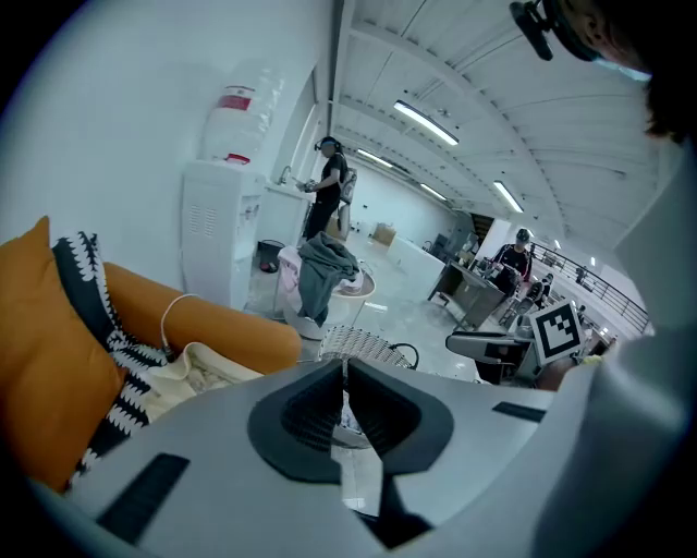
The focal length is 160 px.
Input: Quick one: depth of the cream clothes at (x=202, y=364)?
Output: 0.27 meters
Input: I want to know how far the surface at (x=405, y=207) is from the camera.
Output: 5.24 meters
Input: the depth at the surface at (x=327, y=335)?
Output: 0.57 meters
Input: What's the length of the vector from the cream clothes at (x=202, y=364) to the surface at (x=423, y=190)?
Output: 6.47 meters
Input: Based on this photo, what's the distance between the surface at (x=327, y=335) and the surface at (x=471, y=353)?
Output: 0.46 meters
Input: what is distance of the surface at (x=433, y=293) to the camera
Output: 2.56 meters
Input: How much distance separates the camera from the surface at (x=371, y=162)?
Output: 4.93 meters
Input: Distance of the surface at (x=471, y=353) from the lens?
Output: 0.18 meters
